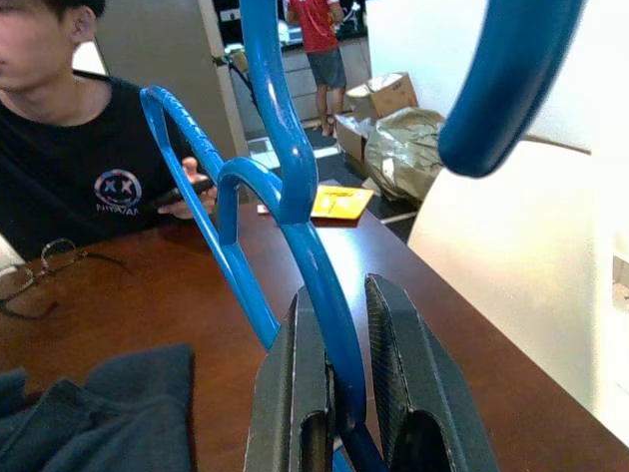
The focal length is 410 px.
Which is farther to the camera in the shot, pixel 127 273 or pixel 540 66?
pixel 127 273

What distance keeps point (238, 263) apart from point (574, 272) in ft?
1.539

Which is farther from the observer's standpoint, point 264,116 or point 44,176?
point 44,176

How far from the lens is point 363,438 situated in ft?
0.271

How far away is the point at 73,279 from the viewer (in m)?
0.577

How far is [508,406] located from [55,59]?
0.682 meters

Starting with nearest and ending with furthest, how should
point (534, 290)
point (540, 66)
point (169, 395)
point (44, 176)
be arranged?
point (540, 66)
point (169, 395)
point (534, 290)
point (44, 176)

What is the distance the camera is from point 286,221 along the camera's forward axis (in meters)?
0.078

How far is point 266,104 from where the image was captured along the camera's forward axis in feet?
0.227

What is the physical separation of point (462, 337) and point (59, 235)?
2.279 ft

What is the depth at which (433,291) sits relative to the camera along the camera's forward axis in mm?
422

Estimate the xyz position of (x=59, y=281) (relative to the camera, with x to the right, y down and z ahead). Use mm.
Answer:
(-371, 67, 580)

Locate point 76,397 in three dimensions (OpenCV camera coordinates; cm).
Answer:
(-19.2, 13.1, 32.4)

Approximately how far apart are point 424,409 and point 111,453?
316 millimetres

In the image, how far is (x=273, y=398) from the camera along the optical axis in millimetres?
70

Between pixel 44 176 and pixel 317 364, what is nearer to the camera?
pixel 317 364

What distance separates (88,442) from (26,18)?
51.1cm

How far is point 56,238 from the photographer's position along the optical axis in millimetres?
716

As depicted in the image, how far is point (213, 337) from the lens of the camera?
42.7 centimetres

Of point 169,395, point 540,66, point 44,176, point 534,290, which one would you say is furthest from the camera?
point 44,176

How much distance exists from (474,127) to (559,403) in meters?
0.304

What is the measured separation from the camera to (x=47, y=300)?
0.538m

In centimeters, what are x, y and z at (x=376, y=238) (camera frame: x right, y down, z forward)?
(8.2, 0.4, 52.8)
